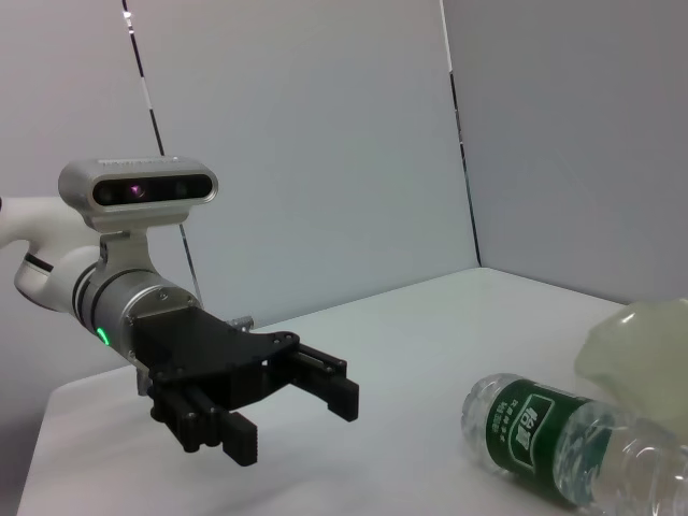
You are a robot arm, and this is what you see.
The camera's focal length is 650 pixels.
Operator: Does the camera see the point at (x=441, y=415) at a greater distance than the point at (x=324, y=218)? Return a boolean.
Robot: False
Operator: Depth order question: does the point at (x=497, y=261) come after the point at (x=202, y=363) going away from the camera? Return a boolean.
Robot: True
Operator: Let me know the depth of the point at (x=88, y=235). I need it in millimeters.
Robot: 516mm
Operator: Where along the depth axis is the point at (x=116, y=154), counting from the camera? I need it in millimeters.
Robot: 783mm
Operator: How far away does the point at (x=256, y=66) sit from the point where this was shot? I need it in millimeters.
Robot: 818mm
